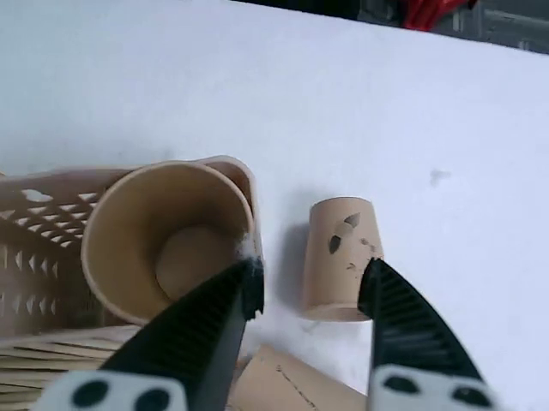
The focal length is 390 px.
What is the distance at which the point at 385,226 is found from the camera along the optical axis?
34.8 cm

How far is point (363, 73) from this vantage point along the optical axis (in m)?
0.389

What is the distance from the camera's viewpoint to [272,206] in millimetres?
346

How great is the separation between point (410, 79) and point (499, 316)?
234mm

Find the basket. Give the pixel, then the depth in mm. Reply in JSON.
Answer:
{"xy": [43, 295], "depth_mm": 247}

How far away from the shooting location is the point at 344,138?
1.211 feet

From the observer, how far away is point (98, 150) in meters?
0.359

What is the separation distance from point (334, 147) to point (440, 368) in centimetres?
29.8

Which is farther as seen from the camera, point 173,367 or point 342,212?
point 342,212

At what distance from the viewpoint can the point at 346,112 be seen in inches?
14.84

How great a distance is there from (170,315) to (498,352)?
329mm

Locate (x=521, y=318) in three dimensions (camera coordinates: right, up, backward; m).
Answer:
(0.215, -0.102, -0.334)

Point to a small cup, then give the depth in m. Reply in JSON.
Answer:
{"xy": [343, 258], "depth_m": 0.269}

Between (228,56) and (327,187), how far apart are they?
0.164 m

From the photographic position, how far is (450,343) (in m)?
0.088

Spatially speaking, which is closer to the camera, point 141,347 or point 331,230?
point 141,347

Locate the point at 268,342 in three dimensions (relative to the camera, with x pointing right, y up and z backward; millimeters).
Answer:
(-1, -117, -316)

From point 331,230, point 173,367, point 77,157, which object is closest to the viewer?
point 173,367

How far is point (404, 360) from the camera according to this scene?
82 mm
